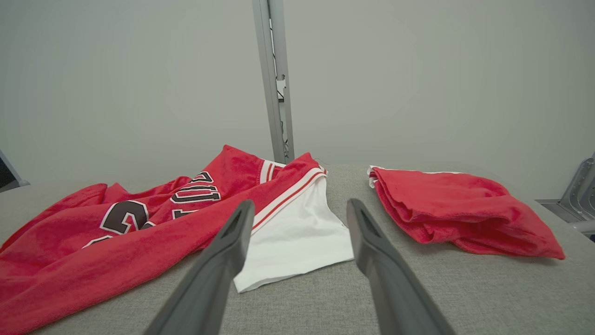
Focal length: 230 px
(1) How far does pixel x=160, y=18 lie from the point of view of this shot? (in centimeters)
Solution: 56.1
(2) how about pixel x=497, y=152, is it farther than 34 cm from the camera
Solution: yes
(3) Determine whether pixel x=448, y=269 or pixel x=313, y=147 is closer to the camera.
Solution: pixel x=448, y=269
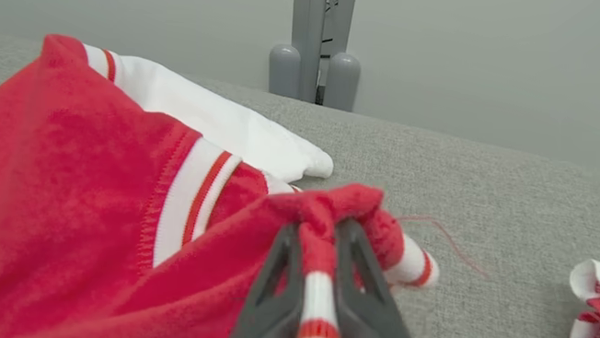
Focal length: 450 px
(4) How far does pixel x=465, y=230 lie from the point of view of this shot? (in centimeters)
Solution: 21.5
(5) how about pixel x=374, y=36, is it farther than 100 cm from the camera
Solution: no
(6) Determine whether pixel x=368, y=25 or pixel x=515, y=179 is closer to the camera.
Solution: pixel x=515, y=179
